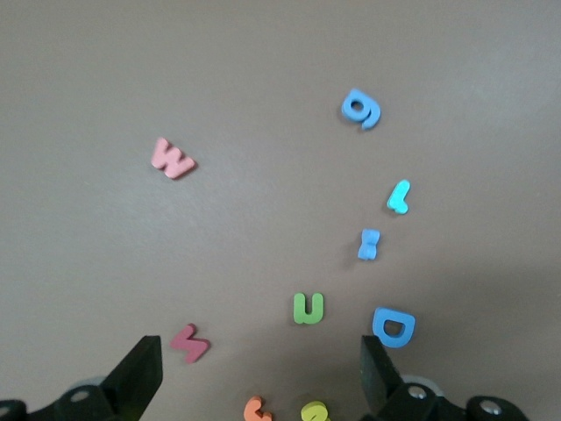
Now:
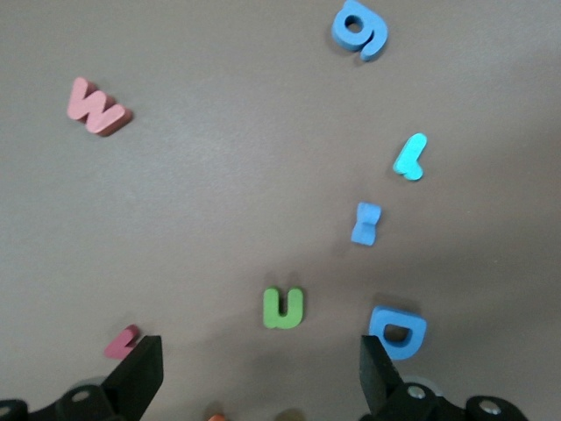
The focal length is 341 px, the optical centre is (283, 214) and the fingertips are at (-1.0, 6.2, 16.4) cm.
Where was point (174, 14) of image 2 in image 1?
[230, 95]
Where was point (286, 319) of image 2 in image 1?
[310, 317]
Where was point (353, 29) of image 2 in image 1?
[356, 108]
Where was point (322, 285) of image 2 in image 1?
[337, 291]
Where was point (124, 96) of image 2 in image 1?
[191, 151]
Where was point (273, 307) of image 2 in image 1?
[301, 307]
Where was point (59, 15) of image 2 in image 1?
[148, 94]
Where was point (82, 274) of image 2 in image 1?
[154, 283]
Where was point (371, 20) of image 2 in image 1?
[368, 103]
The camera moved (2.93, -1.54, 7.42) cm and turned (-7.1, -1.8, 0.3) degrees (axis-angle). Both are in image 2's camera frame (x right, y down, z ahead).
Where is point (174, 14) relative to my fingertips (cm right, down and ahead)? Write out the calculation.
In image 1: (230, 95)
Lens distortion: small
With the camera's turn undone = (230, 95) rotated by (7.1, 1.8, -0.3) degrees = (238, 46)
Parallax in x = 238 - 174 = 64 px
Pixels from centre = 238 - 283 = -45 px
Depth = (focal length · move right - pixels from centre · move ahead) / parallax = (341 · 2.93 - (-45) · 7.42) / 64 = (999.13 - (-333.9)) / 64 = 1333.03 / 64 = 20.8 cm
Right of the camera = (x - centre x) · depth / focal length = (174 - 283) · 20.8 / 341 = -6.6 cm
Down from the camera = (y - centre y) · depth / focal length = (14 - 214) · 20.8 / 341 = -12.2 cm
Offset = (right, down, depth) - fingertips = (-6.6, -12.2, 20.8) - (-1.0, 6.2, 16.4) = (-5.6, -18.4, 4.4) cm
Is that point where the fingertips would close? no
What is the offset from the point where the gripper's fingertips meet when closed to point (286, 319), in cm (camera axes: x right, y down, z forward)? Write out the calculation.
In image 1: (310, 317)
Lens distortion: small
With the camera's turn undone = (310, 317) rotated by (7.1, 1.8, -0.3) degrees = (320, 272)
Parallax in y = 272 - 319 = -47 px
Pixels from centre = 272 - 214 = 58 px
Depth = (focal length · move down - pixels from centre · move ahead) / parallax = (341 · (-1.54) - 58 · 7.42) / (-47) = (-525.14 - 430.36) / (-47) = -955.5 / (-47) = 20.3 cm
Right of the camera = (x - centre x) · depth / focal length = (286 - 283) · 20.3 / 341 = 0.2 cm
Down from the camera = (y - centre y) · depth / focal length = (319 - 214) · 20.3 / 341 = 6.3 cm
Offset = (right, down, depth) - fingertips = (0.2, 6.3, 20.3) - (-1.0, 6.2, 16.4) = (1.2, 0.1, 3.9) cm
Is that point where the fingertips would close? no
